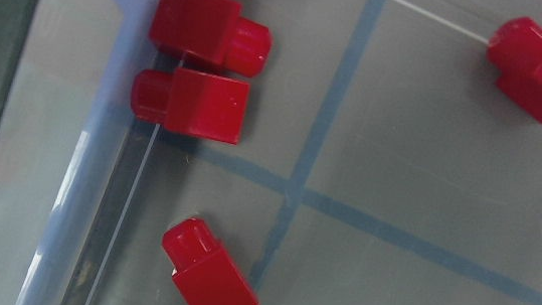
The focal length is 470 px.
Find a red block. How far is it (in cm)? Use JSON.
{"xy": [207, 278], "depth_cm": 23.8}
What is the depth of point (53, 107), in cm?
15.6
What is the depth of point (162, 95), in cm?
22.9
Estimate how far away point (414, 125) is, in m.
0.268
